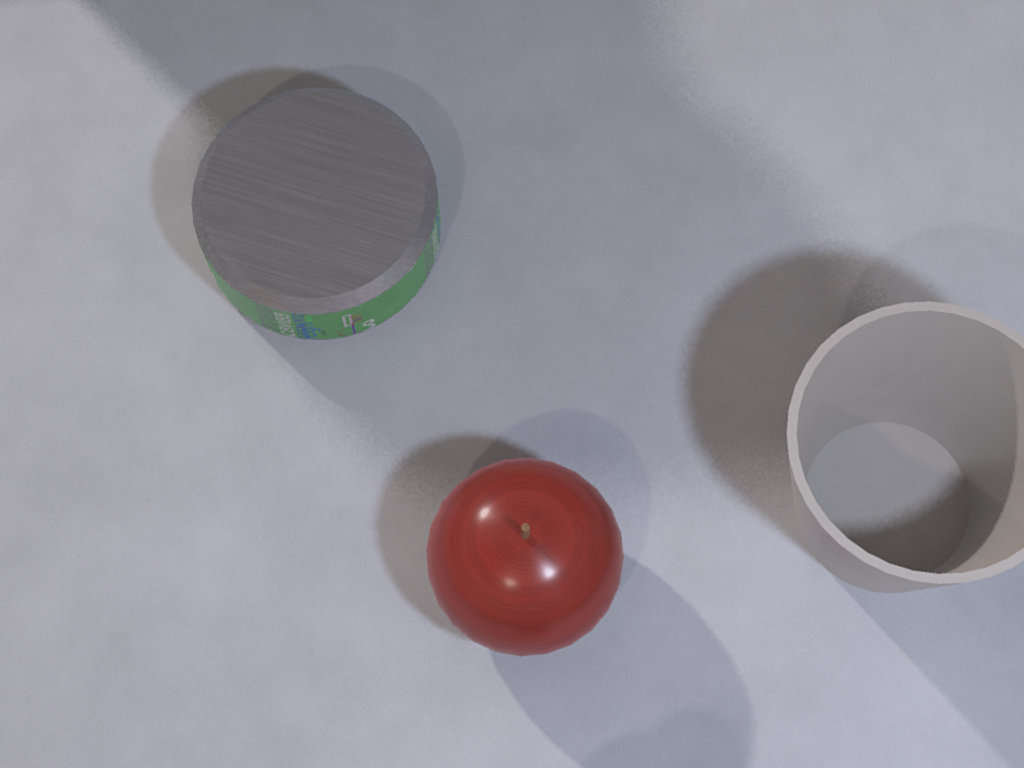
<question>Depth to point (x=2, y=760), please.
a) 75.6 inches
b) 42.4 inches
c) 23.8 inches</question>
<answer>c)</answer>
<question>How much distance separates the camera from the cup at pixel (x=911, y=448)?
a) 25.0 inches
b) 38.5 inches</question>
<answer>a)</answer>
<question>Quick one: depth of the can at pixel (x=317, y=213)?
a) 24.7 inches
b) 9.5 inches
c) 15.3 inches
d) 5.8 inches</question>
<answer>a)</answer>
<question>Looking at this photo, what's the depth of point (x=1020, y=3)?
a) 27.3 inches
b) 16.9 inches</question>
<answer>a)</answer>
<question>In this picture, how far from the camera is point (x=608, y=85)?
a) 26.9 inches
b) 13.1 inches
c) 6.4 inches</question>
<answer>a)</answer>
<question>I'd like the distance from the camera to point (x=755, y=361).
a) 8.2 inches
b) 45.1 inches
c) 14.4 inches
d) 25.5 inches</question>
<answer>d)</answer>
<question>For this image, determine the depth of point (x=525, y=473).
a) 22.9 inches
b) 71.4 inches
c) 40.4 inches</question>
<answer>a)</answer>
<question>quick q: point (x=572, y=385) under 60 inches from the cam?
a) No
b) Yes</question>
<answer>b)</answer>
